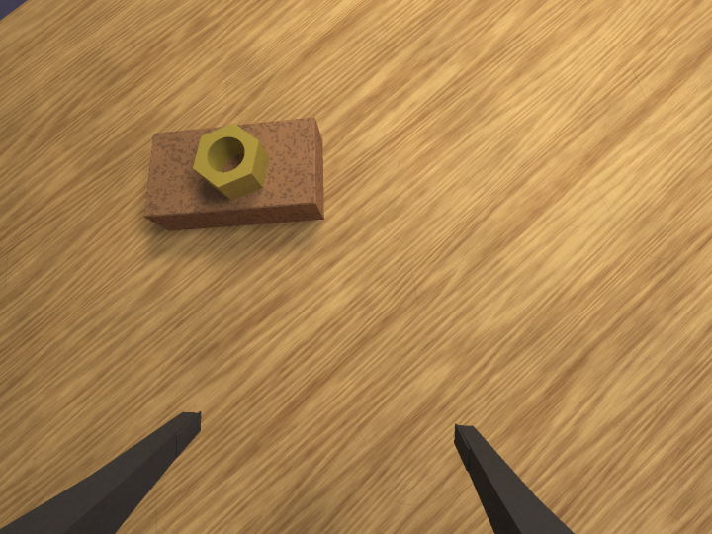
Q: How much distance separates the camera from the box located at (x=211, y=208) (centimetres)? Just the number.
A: 24.7
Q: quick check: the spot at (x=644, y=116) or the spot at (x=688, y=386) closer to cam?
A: spot at (x=688, y=386)
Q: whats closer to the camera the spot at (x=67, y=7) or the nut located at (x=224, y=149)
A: nut located at (x=224, y=149)
